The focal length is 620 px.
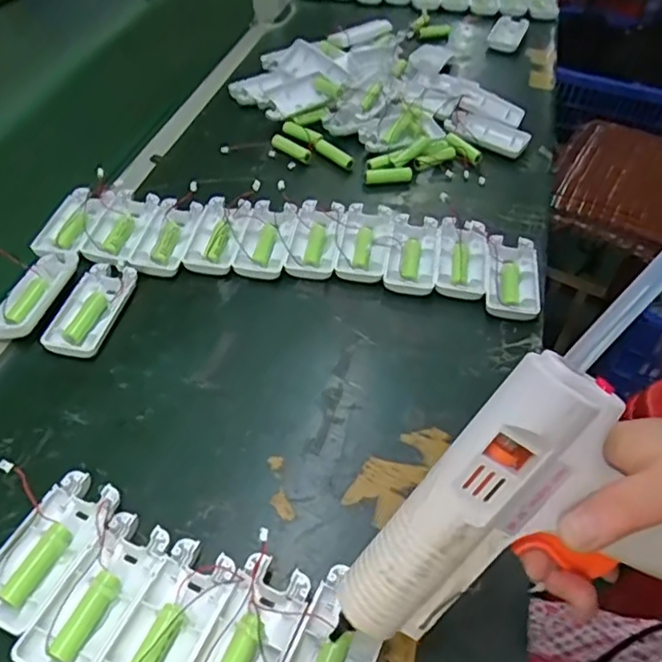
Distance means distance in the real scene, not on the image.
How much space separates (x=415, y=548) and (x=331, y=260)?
0.312m

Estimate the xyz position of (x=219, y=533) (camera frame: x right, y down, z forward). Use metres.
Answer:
(-0.072, 0.131, 0.398)

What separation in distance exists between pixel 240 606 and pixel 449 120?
1.945 feet

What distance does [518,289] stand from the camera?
543mm

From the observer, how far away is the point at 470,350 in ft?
1.675

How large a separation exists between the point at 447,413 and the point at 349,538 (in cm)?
12.5

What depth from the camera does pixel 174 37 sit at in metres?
1.046

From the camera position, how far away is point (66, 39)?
1.030 m

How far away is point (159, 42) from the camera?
1.037 meters

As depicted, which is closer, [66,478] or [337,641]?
[337,641]

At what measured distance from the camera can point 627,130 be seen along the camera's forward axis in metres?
1.156

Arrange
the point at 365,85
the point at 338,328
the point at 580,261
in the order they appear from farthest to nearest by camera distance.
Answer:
the point at 580,261 > the point at 365,85 > the point at 338,328

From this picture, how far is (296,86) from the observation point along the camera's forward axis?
74.9cm

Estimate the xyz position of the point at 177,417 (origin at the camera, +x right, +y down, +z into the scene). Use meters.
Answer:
(-0.113, 0.064, 0.454)

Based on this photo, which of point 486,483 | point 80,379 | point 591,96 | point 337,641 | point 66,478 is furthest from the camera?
point 591,96

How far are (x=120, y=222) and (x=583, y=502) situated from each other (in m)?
0.470

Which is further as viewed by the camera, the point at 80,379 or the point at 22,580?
the point at 80,379

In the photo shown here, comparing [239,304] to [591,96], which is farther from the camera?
[591,96]

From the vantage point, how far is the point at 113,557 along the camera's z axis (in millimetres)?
381

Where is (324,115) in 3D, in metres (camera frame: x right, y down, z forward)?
(-0.007, -0.253, 0.723)

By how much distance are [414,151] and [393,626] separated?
1.653ft

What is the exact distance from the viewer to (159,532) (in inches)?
14.92

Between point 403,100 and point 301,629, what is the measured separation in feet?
1.913
